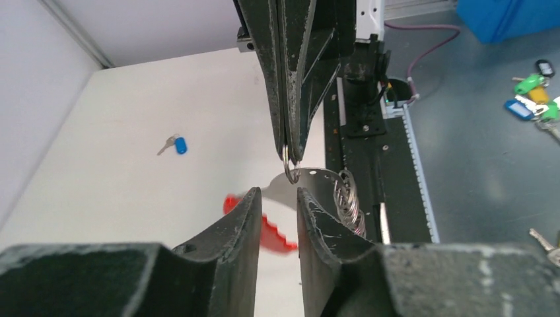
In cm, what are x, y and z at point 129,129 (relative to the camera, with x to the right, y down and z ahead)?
(-37.7, -7.4, 69.9)

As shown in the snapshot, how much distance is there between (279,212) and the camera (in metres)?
0.49

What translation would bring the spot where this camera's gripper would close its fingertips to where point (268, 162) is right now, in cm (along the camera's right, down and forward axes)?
(-2.4, -1.3, 41.0)

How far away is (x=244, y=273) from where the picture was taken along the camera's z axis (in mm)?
90

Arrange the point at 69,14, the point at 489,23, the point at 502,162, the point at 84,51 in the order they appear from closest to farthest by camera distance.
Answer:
the point at 502,162 < the point at 489,23 < the point at 69,14 < the point at 84,51

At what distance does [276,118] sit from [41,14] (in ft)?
3.06

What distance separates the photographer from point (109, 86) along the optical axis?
2.675 ft

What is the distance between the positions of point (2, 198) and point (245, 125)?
0.56 metres

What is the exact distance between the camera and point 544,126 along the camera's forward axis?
46.8 cm

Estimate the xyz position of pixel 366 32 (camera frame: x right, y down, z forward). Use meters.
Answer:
(0.132, -0.200, 0.442)

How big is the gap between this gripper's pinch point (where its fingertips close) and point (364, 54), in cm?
38.9

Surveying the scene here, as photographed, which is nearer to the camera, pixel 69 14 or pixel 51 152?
pixel 51 152

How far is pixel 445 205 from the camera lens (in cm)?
43.8

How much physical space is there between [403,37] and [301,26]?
0.64 m

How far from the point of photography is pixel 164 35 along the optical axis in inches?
32.77

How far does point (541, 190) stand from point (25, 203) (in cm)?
99.9

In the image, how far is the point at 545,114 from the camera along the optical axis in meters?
0.48

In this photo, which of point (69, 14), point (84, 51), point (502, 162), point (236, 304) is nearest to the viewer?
point (236, 304)

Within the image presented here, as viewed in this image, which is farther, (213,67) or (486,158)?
(213,67)

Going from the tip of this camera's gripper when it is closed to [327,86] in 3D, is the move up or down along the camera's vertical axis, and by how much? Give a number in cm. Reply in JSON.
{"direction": "up", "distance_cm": 6.3}

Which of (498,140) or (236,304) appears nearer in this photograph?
(236,304)

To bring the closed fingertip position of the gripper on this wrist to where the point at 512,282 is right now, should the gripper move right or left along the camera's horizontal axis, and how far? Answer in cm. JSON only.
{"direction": "right", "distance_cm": 2.7}

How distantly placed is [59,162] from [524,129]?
0.98m

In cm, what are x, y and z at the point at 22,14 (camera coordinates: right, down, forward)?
(-63.4, -35.6, 69.2)

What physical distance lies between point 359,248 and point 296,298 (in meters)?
0.39

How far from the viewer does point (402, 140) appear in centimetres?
51.3

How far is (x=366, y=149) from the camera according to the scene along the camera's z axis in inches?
20.47
